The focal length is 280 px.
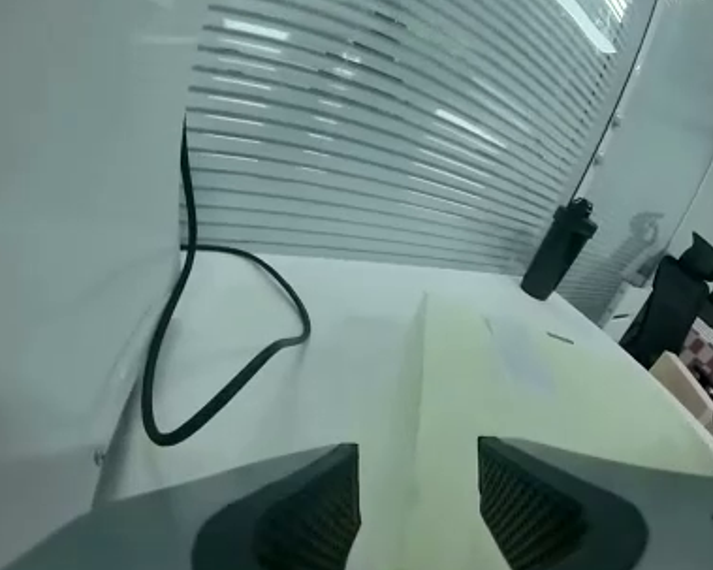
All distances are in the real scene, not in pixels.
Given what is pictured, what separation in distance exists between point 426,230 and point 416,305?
0.151 metres

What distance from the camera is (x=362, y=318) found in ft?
1.048

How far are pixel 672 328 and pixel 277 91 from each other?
5.820 ft

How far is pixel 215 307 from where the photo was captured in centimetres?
26.7

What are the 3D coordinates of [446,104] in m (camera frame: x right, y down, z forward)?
(0.118, -0.257, 0.348)

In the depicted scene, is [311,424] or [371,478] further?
[311,424]

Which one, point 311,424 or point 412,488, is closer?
point 412,488

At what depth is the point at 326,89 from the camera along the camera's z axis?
0.974 feet

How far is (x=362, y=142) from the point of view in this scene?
0.346 m

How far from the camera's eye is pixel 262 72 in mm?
266

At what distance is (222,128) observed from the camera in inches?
11.20

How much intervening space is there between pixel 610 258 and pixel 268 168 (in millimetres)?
1059

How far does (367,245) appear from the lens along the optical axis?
0.435m

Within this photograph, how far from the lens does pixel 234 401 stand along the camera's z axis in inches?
7.68

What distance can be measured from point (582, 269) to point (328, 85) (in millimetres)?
862

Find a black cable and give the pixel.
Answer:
[192, 226]

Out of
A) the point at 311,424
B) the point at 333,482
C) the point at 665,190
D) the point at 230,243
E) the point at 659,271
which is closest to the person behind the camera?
the point at 333,482

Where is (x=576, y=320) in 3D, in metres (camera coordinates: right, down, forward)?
(0.447, 0.072, 0.470)
